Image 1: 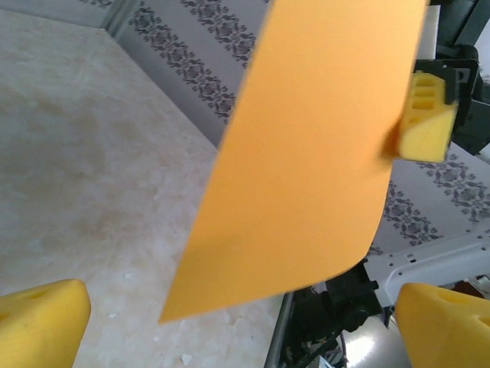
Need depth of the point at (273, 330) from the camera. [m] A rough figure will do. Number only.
0.48
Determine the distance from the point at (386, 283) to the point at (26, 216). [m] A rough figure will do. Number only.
0.47
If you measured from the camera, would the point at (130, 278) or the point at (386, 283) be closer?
point at (130, 278)
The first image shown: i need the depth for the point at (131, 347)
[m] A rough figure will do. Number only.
0.31
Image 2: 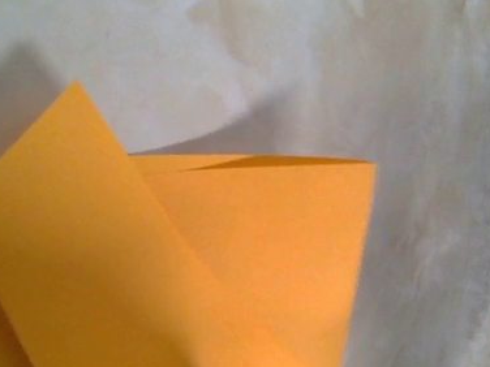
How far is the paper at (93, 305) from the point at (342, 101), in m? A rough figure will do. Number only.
0.09
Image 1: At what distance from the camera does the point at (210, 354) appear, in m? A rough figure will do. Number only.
0.37
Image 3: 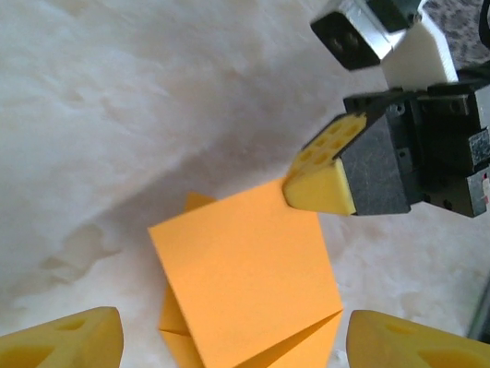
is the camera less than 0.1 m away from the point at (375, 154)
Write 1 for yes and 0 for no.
0
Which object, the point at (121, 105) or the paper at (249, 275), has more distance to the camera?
point at (121, 105)
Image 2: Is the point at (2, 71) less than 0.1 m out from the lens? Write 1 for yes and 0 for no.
1
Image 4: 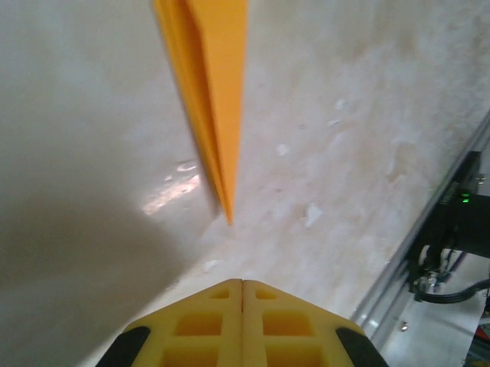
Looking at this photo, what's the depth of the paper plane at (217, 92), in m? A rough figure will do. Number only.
0.09
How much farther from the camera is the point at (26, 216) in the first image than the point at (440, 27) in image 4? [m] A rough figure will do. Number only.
0.10
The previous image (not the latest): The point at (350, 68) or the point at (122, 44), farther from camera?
point at (122, 44)
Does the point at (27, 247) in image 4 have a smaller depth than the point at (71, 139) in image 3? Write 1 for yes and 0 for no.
1
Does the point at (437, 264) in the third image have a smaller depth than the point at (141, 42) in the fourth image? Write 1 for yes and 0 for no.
0
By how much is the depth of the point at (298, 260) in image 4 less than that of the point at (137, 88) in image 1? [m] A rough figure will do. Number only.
0.53
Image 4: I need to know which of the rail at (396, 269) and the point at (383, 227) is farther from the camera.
rail at (396, 269)
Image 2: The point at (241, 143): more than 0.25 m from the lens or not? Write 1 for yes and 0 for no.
0
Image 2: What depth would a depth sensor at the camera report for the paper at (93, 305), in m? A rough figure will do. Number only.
0.07
